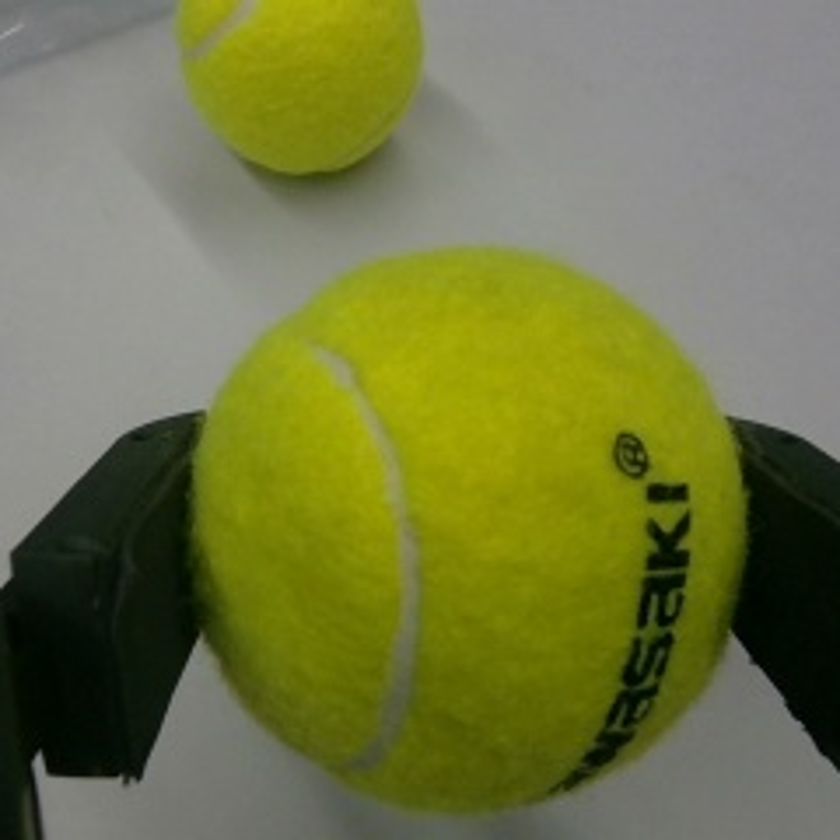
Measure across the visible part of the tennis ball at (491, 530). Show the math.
Actual size ≈ 5.7 cm
Opposite edges: (197, 530), (743, 530)
Size in pixels = 743 - 197 = 546 px
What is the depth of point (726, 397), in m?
0.198
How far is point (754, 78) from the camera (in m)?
0.255
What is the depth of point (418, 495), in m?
0.068
